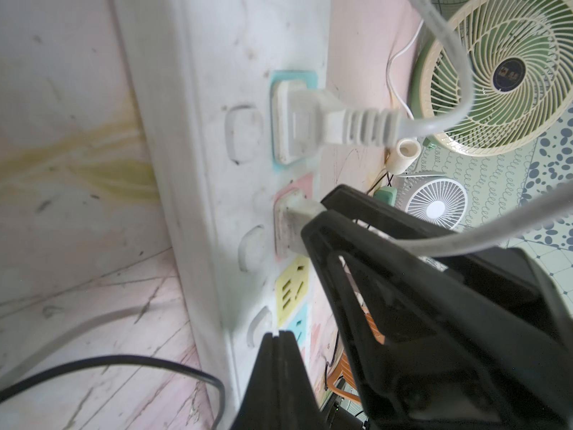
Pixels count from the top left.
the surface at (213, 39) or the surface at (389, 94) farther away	surface at (389, 94)
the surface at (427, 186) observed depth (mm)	493
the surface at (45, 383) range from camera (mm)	73
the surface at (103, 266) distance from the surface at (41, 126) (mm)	42
